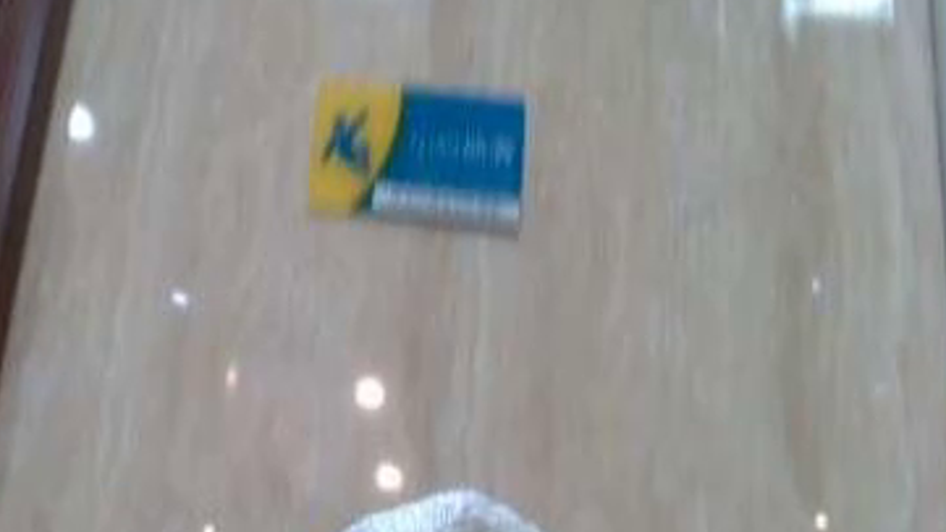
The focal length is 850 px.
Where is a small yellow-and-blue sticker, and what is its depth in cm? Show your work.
Position in the image: (407, 153)
Endpoints: (313, 144), (522, 164)
Apparent size = √((522 - 313)² + (164 - 144)²) = 210 px
Real size ≈ 11.5 cm
Depth = focal length · real size / apparent size = 850 · 11.5 / 210 = 46.5 cm
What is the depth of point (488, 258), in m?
0.455
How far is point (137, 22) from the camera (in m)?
0.504
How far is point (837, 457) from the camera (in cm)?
42.1
